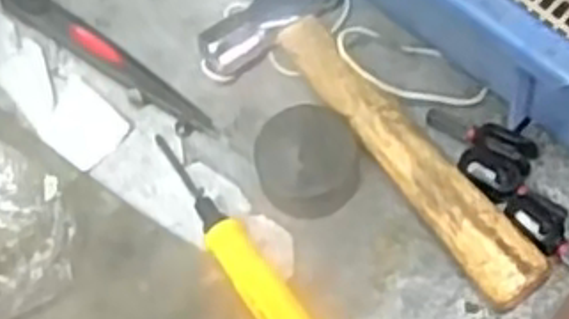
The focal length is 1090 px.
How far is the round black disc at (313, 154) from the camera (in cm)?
40.9
